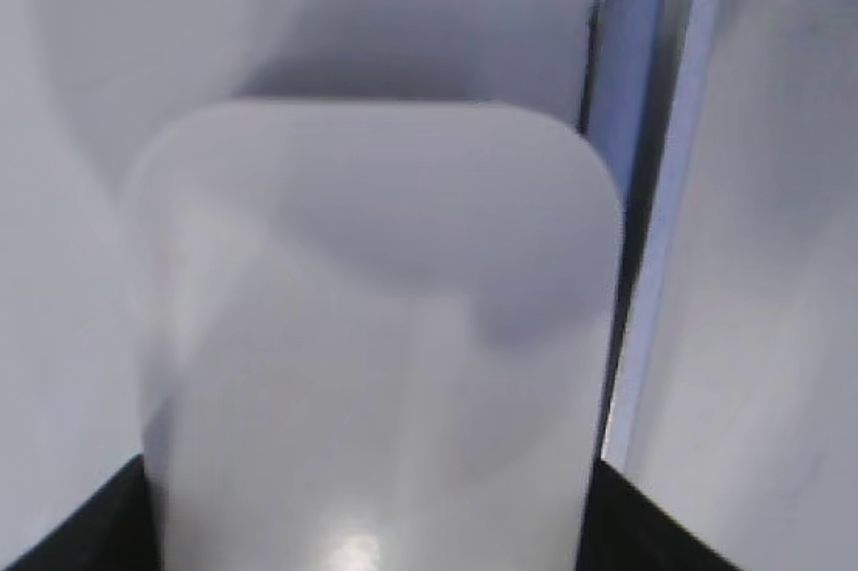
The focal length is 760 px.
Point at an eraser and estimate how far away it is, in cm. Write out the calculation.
Pixel: (367, 342)
Opposite edges: (144, 420), (597, 420)
Apparent size = 597 - 144 = 453 px
Real size ≈ 6.0 cm
Depth = focal length × real size / apparent size = 760 × 6.0 / 453 = 10.1 cm
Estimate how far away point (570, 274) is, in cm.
9.4
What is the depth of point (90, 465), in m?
0.168
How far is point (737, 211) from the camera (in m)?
0.156
